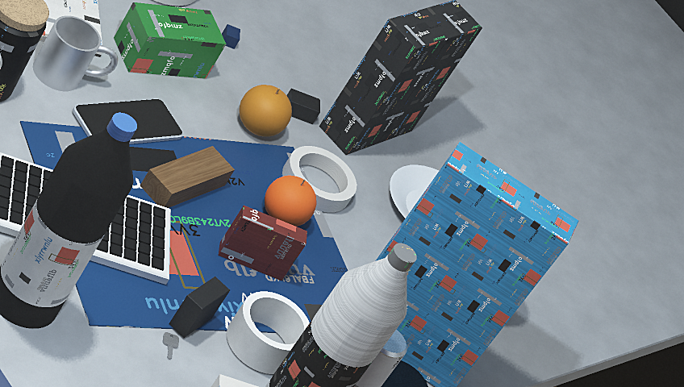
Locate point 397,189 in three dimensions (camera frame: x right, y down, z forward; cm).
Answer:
(7.9, -0.5, 307.9)

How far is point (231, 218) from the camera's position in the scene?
2881 millimetres

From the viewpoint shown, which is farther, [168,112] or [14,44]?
[168,112]

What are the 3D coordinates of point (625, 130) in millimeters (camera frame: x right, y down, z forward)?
(461, -103, 3507)

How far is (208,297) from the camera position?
8.735 feet

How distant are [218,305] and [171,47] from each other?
457 millimetres

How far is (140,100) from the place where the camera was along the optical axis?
9.685 feet

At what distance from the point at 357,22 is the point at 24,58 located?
2.394 ft

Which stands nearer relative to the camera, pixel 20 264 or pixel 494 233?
pixel 20 264

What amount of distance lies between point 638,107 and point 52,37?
1.13m

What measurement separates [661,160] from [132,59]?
959 millimetres

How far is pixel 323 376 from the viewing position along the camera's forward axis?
8.404 ft

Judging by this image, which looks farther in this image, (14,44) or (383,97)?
(383,97)

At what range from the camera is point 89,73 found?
2925 millimetres

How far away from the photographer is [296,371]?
101.60 inches

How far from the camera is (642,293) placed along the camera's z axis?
3.21 metres

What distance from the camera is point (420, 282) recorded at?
2.76 m
